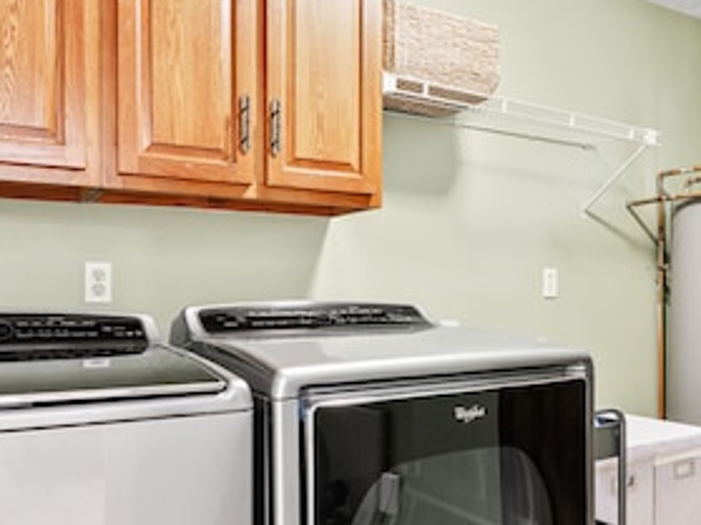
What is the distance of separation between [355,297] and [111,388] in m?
1.34

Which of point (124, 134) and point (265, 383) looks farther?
point (124, 134)

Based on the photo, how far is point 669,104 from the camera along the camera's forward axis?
3.40 meters

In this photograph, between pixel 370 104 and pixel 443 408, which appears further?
pixel 370 104

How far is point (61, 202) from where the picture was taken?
77.5 inches

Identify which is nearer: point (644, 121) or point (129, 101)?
point (129, 101)

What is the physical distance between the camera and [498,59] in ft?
8.50

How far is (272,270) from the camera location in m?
2.29

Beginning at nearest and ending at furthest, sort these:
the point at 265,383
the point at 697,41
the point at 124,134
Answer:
the point at 265,383 → the point at 124,134 → the point at 697,41

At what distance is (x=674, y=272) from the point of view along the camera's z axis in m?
3.11

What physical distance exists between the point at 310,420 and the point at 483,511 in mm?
465

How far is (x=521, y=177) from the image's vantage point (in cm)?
291

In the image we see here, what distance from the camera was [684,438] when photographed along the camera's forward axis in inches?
89.0

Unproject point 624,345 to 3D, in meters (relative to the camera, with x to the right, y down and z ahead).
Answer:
(1.23, 0.38, 3.16)

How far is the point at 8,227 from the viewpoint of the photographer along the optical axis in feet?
6.25

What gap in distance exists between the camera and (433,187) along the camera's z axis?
2659 mm

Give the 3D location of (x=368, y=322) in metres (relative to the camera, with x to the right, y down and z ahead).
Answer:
(0.05, 0.19, 2.15)

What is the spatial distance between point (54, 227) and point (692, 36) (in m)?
3.08

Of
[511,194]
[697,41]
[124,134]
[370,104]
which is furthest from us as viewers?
[697,41]

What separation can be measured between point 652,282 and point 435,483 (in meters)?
2.30

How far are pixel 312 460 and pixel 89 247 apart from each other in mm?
1073

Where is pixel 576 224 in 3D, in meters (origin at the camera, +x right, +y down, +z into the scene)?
(0.97, -0.15, 3.07)

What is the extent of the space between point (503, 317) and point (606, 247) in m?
0.71
